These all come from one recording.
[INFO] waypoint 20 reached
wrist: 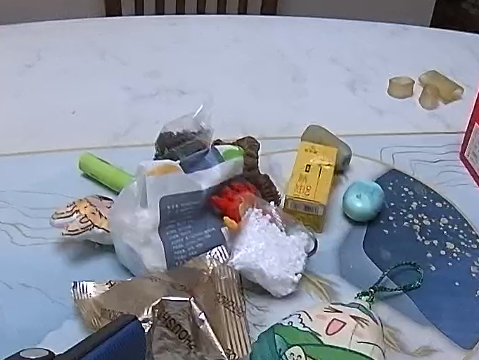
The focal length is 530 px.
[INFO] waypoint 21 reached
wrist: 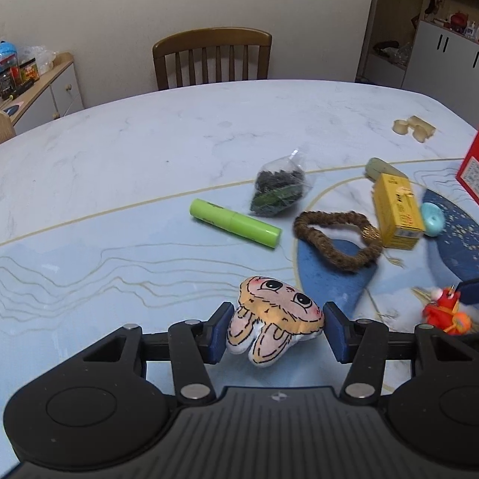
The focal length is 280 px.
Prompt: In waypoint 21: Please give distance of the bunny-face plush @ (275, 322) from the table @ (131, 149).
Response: ~11.8 in.

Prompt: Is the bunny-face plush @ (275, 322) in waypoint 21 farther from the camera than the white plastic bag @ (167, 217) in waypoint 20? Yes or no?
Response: No.

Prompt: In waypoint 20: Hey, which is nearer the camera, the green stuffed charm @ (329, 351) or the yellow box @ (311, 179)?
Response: The green stuffed charm.

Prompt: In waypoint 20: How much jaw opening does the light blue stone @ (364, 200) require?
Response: ~1.3 in.

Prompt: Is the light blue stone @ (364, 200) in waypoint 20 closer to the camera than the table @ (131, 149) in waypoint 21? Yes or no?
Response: No.

